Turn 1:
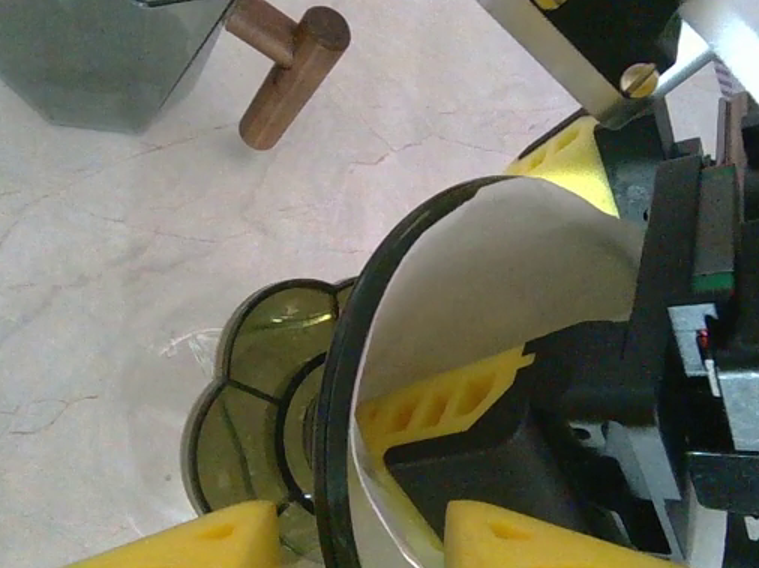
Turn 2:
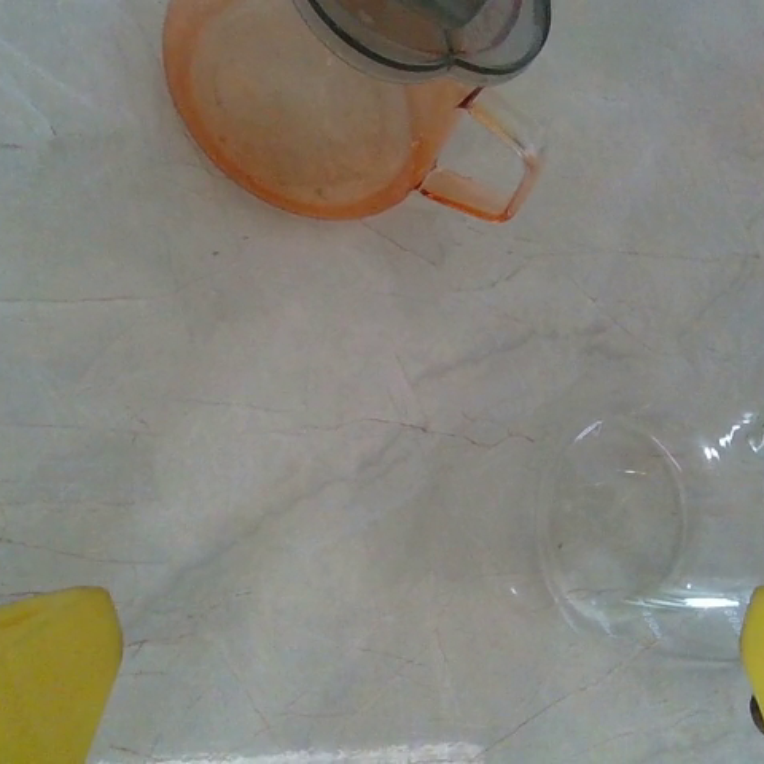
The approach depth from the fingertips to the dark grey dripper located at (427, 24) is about 4.3in.
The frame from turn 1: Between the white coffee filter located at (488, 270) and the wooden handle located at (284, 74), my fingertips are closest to the white coffee filter.
